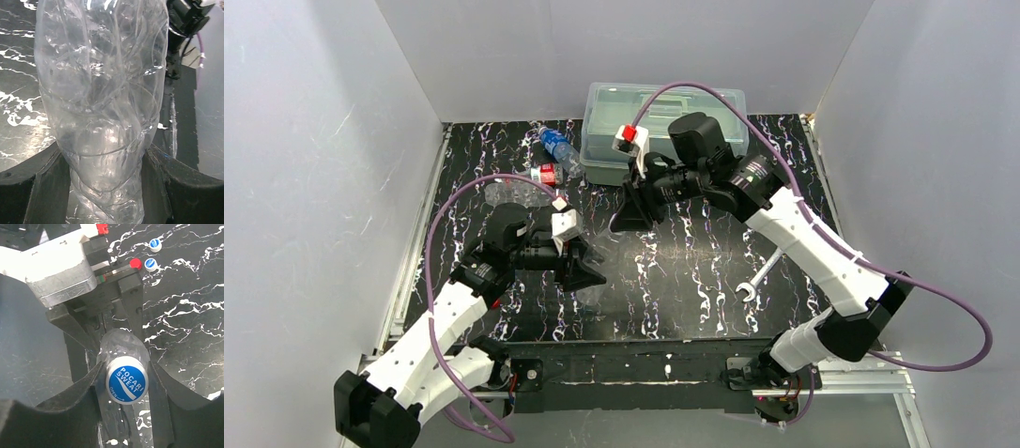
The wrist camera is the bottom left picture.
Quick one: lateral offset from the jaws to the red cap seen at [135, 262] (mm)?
20 millimeters to the right

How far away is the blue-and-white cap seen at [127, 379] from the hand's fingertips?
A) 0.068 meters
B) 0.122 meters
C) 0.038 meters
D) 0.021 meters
D

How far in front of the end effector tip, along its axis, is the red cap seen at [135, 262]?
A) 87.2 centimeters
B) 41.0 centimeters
B

